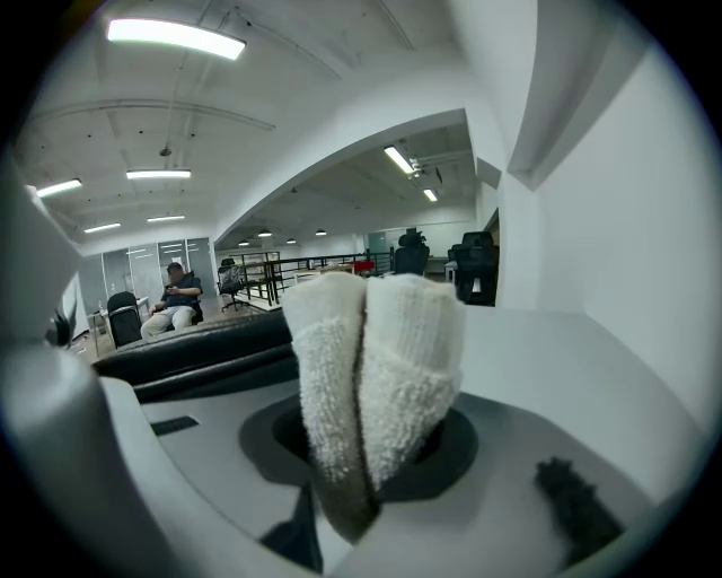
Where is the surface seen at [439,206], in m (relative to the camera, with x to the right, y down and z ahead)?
(2.442, -2.746, 4.872)

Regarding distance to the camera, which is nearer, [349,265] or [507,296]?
[507,296]

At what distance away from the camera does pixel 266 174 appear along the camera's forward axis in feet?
7.861

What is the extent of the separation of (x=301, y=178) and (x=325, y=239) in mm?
3075

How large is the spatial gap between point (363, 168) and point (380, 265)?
2880 millimetres

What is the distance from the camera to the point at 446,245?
5055 millimetres

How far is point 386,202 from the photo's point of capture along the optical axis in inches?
200.07

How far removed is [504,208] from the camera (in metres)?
0.872

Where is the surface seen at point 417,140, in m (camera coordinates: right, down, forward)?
(1.074, -2.983, 2.619)

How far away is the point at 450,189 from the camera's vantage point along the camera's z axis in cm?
456.5

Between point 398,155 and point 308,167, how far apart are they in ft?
6.140

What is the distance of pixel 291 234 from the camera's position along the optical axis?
523.4 cm

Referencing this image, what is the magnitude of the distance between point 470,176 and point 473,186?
0.788 m

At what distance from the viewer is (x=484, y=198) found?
2492mm

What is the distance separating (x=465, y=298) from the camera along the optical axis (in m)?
1.804

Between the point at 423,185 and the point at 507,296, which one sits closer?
the point at 507,296

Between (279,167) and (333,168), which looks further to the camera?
(333,168)

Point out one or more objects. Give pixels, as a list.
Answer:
- cloth (379, 360)
- backpack (191, 344)
